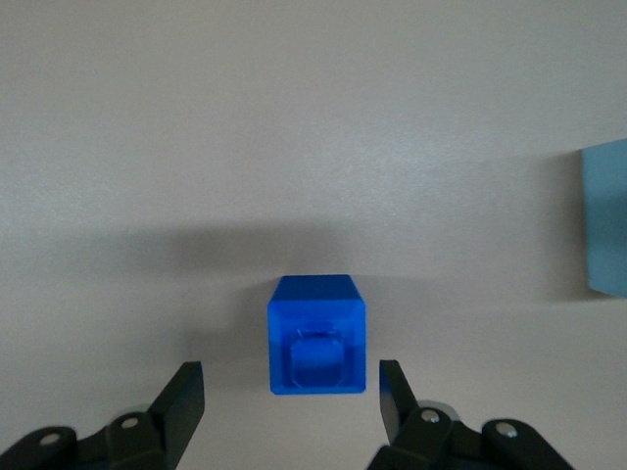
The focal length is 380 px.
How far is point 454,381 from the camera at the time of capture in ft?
0.808

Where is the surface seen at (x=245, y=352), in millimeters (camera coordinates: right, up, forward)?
(-47, -76, 243)

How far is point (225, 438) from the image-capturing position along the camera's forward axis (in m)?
0.247

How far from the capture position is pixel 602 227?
0.732ft

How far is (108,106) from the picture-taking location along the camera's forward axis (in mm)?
232

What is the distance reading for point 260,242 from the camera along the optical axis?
23.9cm

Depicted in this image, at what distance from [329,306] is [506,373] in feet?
0.496

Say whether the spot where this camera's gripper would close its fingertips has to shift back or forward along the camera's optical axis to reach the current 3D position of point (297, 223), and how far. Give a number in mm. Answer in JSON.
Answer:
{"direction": "forward", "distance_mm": 83}

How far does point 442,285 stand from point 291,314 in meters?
0.115

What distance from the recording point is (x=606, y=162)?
0.701 feet

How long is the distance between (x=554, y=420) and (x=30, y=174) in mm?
374

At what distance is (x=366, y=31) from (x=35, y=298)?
0.268 meters

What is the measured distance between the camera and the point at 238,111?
233 millimetres

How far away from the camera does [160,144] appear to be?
0.234 m

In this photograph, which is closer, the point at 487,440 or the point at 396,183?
the point at 487,440

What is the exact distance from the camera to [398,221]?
0.239 metres

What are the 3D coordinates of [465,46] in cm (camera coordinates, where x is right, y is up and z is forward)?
(9.2, 11.7, 23.2)

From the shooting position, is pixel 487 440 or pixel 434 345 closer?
pixel 487 440

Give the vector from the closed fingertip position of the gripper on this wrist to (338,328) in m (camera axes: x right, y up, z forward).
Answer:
(0.019, 0.011, 0.017)

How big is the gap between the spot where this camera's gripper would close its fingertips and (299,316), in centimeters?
2.4

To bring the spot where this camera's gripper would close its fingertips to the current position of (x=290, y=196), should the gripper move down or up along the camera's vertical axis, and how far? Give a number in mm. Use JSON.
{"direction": "up", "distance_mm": 78}

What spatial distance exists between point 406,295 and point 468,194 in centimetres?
7.5

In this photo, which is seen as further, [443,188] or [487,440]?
[443,188]

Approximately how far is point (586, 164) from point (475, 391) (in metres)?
0.161

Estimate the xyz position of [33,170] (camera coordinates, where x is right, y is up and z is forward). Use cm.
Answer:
(-17.7, 4.1, 23.3)
